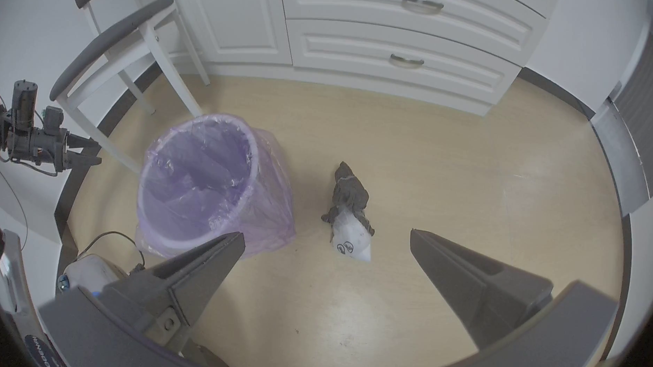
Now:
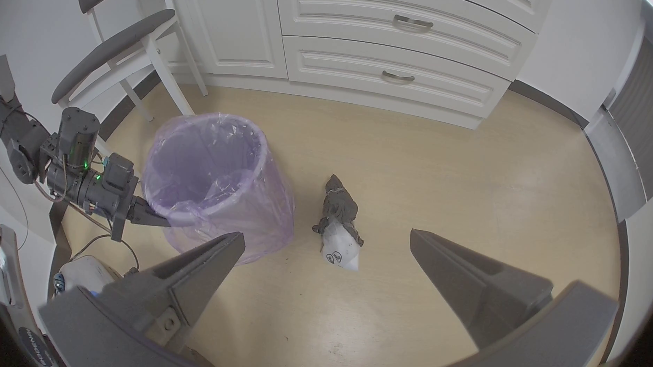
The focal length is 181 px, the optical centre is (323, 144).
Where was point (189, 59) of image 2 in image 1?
[189, 48]
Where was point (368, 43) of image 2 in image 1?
[375, 25]
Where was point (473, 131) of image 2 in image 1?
[482, 118]
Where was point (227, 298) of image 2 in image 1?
[235, 291]
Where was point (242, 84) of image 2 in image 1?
[244, 72]
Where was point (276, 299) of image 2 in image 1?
[286, 291]
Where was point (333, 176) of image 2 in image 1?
[342, 164]
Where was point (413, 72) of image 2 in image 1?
[422, 55]
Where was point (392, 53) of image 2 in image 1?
[401, 35]
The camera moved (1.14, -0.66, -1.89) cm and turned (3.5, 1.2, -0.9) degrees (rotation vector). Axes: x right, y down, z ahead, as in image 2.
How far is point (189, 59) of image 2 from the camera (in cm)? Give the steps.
Match in image 1: (189, 48)
Lens distortion: too large to triangulate
Depth by eye ≈ 62.5 cm
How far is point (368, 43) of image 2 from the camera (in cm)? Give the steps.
Match in image 1: (375, 25)
Lens distortion: too large to triangulate
Depth by eye ≈ 50.1 cm
